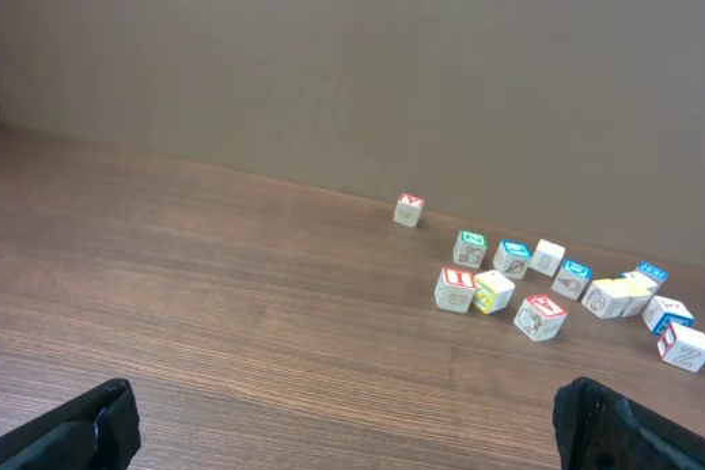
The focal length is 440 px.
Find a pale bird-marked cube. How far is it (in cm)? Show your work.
Pixel: (683, 344)
Opposite edges: (677, 366), (691, 329)
Size in the image = sqrt((691 - 677)^2 + (366 - 329)^2) = 40 px
Physical size ≈ 3.8 cm
Depth = focal length * physical size / size in the image = 440 * 3.8 / 40 = 41.8 cm
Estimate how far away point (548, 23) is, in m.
0.511
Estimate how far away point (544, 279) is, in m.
0.519
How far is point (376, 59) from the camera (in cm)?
54.6
